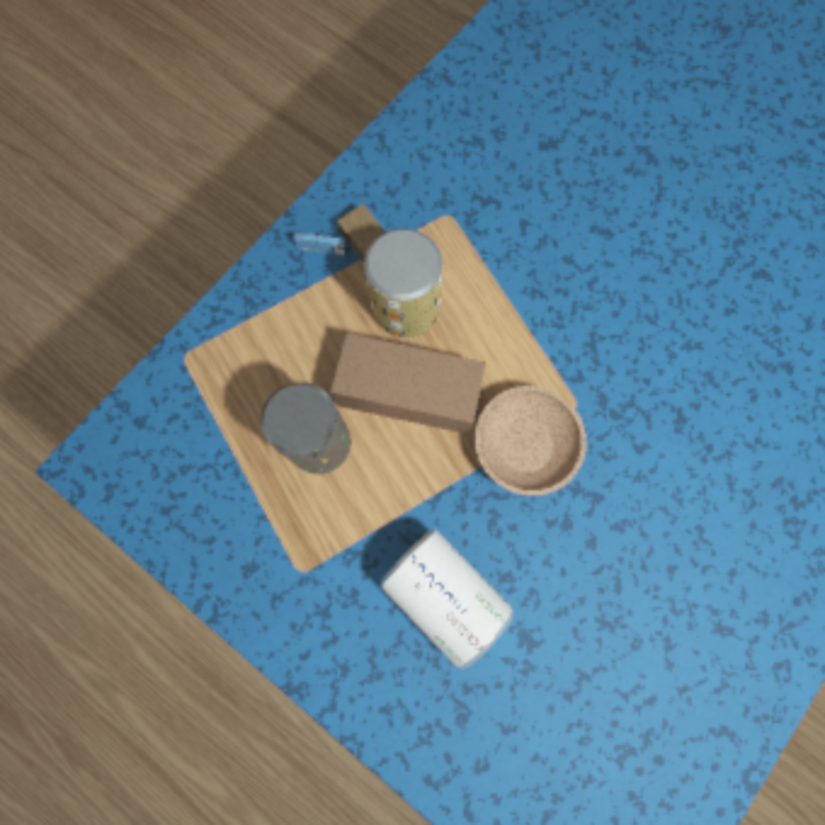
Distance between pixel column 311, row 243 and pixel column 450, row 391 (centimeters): 23.7
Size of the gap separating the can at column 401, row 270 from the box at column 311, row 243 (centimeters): 5.6
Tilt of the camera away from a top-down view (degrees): 14
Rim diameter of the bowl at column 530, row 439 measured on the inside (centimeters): 10.2
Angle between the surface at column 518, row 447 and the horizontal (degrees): 0
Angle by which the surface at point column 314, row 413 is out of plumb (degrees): 90
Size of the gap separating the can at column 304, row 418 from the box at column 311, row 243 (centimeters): 18.3
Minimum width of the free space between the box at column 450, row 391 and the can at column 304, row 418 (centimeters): 1.1
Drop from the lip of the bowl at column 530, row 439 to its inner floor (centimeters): 3.0
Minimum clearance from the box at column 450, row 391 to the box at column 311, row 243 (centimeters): 11.3
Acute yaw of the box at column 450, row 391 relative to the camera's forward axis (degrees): 73
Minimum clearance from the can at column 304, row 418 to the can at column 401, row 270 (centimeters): 10.7
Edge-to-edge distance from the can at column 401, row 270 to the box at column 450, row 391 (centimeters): 2.6
